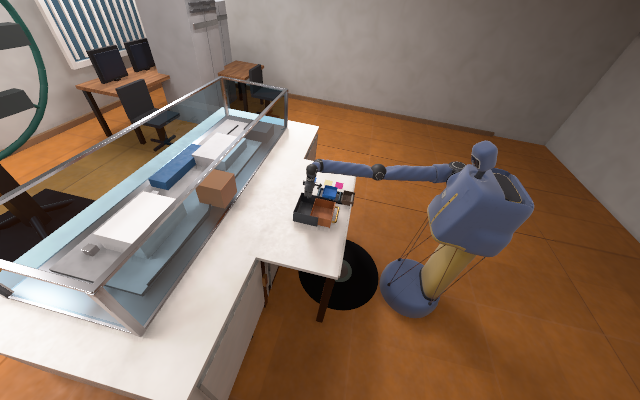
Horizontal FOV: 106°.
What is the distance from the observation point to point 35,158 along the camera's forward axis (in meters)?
3.260

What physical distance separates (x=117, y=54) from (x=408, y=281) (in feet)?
15.737

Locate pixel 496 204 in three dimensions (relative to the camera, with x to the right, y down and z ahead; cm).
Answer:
(98.6, 2.5, 135.6)

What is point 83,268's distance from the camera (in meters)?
1.337

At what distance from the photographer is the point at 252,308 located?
5.659 ft

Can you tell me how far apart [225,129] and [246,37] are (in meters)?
3.775

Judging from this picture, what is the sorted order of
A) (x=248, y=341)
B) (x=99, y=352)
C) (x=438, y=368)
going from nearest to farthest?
(x=99, y=352) → (x=248, y=341) → (x=438, y=368)

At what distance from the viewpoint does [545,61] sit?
4.420 m

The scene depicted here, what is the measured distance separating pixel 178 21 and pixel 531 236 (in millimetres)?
5597

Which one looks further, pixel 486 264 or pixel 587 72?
pixel 587 72

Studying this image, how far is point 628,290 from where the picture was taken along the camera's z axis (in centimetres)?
273.3

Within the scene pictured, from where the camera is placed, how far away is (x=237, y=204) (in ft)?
6.161

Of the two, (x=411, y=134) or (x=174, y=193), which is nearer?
(x=174, y=193)

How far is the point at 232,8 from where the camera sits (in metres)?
4.881

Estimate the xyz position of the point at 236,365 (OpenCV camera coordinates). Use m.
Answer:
(-0.565, 1.119, 1.640)

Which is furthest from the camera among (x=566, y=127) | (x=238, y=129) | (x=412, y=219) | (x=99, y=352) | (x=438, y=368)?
(x=566, y=127)

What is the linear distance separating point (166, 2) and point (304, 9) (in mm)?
2468

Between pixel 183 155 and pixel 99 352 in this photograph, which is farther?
pixel 183 155

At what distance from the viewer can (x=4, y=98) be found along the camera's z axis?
1.869 metres

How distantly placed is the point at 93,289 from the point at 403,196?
3.355m

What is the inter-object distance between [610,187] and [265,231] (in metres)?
5.461

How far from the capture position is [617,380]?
2.041m

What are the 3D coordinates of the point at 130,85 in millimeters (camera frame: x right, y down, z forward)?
(-2475, -1495, 3168)
